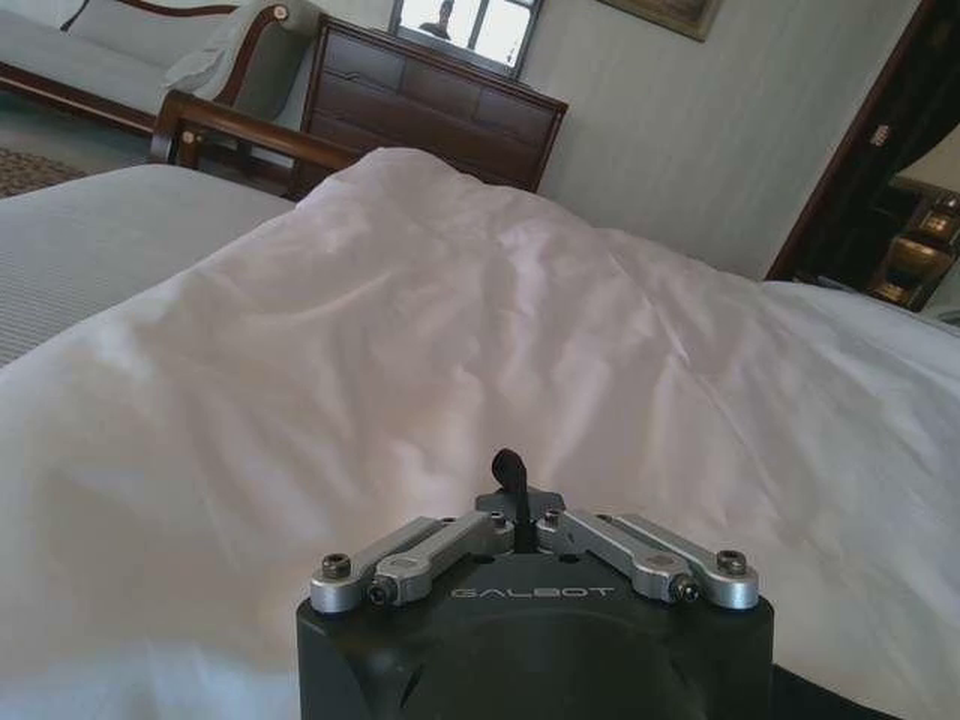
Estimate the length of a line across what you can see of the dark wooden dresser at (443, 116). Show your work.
Physical span ≈ 113.4 cm
Edge pixels: (312, 73), (549, 152)
Span in pixels = √((549 - 312)² + (152 - 73)²) = 250 px
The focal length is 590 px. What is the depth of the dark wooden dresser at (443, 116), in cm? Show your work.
Distance = focal length · physical span / span in pixels = 590 · 113.4 / 250 = 267.6 cm
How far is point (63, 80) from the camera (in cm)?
240.7
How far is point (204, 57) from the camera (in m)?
2.528
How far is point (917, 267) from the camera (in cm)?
220.4
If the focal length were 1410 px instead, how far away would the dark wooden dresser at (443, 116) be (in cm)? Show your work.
Distance = focal length · physical span / span in pixels = 1410 · 113.4 / 250 = 639.6 cm
